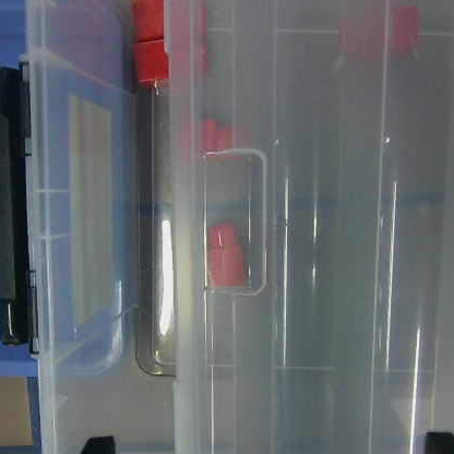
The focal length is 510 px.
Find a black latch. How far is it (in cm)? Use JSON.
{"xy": [8, 82], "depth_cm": 30.8}
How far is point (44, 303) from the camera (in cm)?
30.8
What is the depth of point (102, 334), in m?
0.393
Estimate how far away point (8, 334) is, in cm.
33.2
